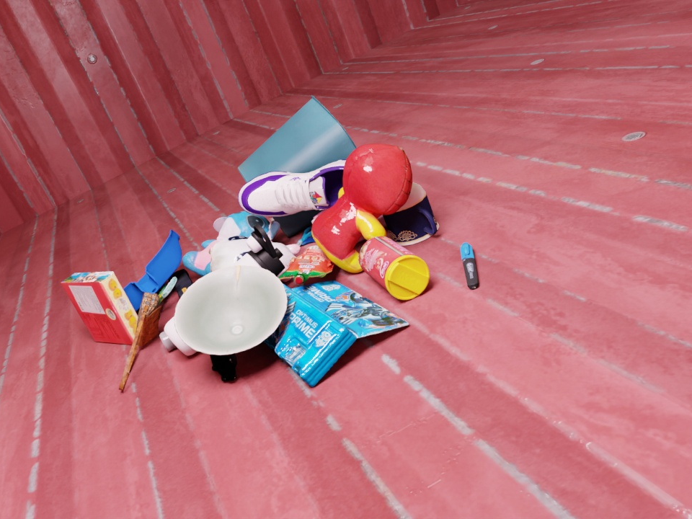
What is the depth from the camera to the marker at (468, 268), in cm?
96.2
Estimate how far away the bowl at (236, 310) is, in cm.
99.3
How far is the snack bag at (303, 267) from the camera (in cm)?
111.3
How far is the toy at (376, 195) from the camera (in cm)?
109.0
